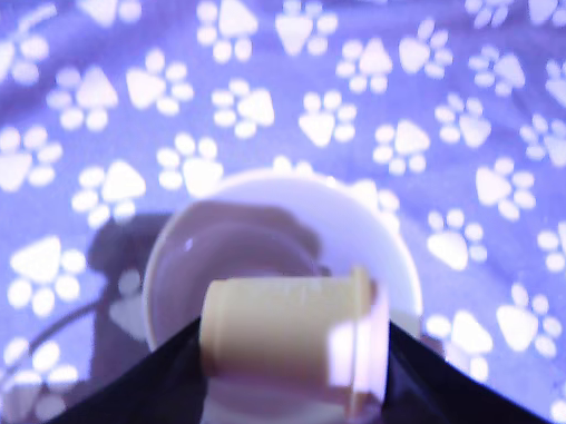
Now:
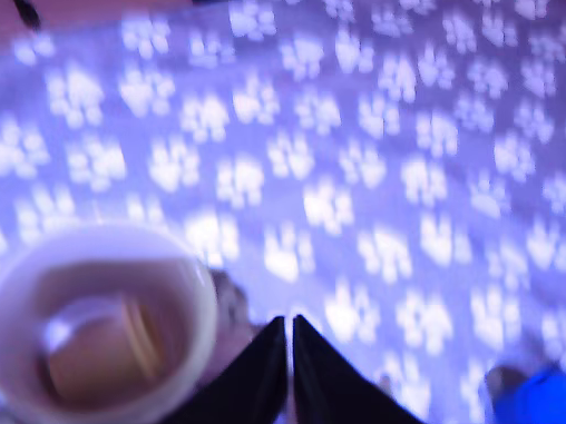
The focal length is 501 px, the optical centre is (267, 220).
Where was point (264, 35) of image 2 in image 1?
out of view
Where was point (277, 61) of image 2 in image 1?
[458, 2]
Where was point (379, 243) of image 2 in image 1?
[563, 236]
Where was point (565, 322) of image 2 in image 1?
out of view
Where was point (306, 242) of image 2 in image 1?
[476, 223]
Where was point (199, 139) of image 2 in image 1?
[357, 88]
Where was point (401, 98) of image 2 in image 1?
out of view
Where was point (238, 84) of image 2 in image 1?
[409, 26]
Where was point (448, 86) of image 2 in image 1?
out of view
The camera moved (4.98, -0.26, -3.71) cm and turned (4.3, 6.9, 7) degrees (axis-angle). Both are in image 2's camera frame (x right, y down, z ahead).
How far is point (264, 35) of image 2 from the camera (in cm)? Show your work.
Same point in image 1: out of view, so can't triangulate
Estimated depth ≈ 34.5 cm
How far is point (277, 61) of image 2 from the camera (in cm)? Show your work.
Same point in image 1: (458, 2)
Lens distortion: small
Corrected for the turn = (458, 2) rotated by (-4.3, -6.9, -7) degrees = (364, 35)
Shift in x = 364 - 277 = 87 px
Pixels from centre = 364 - 267 = 97 px
Depth = (focal length · move right - pixels from centre · move ahead) / shift = (501 · 4.98 - 97 · (-3.71)) / 87 = (2494.98 - (-359.87)) / 87 = 2854.85 / 87 = 32.8 cm
